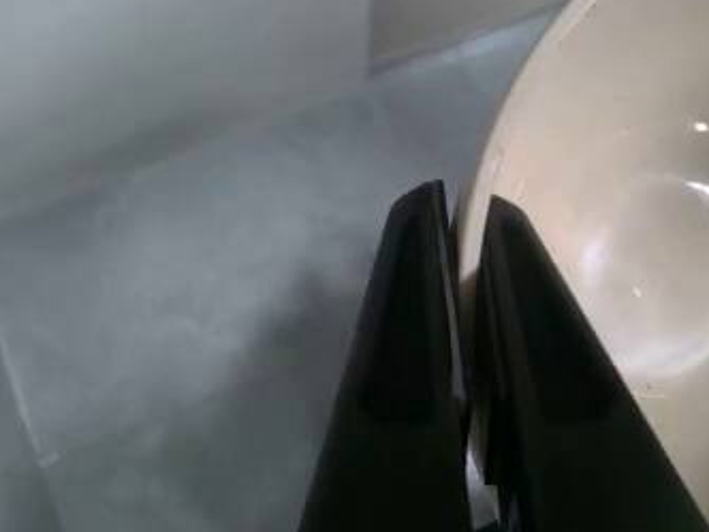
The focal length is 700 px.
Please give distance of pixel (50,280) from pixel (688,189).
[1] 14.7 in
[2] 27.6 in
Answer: 2
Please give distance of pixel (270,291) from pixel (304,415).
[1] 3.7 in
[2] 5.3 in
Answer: 2
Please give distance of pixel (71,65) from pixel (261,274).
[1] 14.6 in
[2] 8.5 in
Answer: 1
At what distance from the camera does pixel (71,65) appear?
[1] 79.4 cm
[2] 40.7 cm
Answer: 2
